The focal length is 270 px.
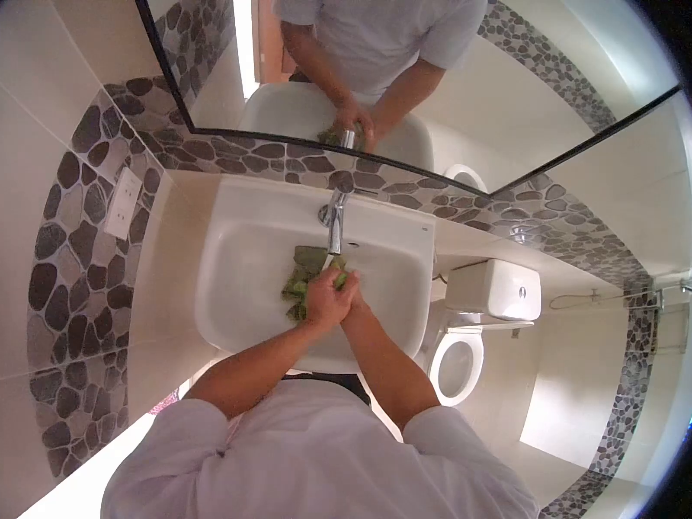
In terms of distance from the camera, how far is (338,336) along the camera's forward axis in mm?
466

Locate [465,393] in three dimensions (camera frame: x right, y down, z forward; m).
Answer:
(0.622, 0.658, 1.112)

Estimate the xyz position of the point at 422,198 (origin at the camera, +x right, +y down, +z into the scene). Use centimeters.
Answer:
(16.0, -12.6, 52.6)

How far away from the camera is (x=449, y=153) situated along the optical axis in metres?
1.830

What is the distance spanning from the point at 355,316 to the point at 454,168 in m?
1.159

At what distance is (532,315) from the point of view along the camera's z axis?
888mm

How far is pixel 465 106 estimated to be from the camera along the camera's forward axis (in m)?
1.501

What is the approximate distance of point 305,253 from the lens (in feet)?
1.952

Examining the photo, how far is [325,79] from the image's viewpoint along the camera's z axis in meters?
0.539

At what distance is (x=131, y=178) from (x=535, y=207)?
80.8cm

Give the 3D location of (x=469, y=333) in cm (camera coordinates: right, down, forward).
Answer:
(60.4, 34.7, 115.1)

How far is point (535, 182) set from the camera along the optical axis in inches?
14.56

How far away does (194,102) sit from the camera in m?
0.502

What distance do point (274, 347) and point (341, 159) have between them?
1.118 ft

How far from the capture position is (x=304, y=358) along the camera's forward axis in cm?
44.1

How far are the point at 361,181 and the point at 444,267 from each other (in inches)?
38.50

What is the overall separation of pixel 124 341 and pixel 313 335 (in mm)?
384
